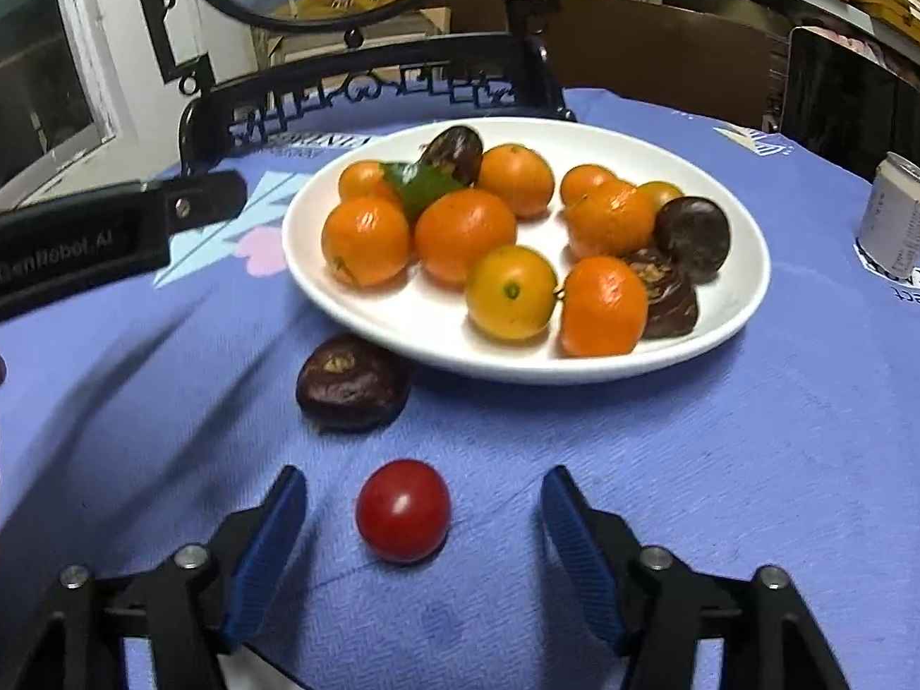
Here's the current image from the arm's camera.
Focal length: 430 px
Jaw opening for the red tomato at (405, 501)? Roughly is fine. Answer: ~1 inch
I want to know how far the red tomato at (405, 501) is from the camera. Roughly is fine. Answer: ~5 inches
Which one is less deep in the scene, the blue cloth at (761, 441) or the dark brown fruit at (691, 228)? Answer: the blue cloth
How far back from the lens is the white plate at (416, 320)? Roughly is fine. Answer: ~7 inches
